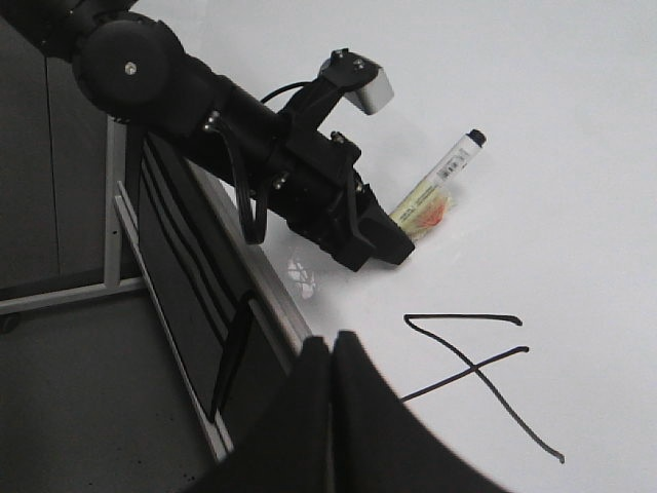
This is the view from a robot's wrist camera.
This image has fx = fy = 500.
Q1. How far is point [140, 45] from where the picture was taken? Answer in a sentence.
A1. It's roughly 9.9 inches from the lens.

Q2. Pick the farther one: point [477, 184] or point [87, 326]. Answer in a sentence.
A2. It would be point [87, 326].

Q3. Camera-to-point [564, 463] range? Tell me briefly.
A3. 11.9 inches from the camera.

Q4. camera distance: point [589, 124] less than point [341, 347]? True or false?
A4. false

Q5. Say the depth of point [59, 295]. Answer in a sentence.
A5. I'd say 49.7 inches.

